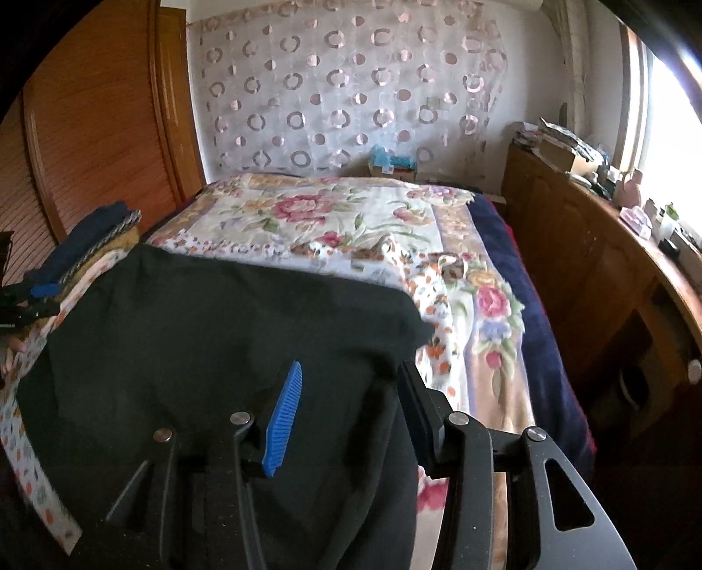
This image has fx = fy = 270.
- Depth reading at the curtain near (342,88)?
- 149 centimetres
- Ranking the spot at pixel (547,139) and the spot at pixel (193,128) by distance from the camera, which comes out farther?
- The spot at pixel (193,128)
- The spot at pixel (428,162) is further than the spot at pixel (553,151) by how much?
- 79 centimetres
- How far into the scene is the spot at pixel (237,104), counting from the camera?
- 158 centimetres
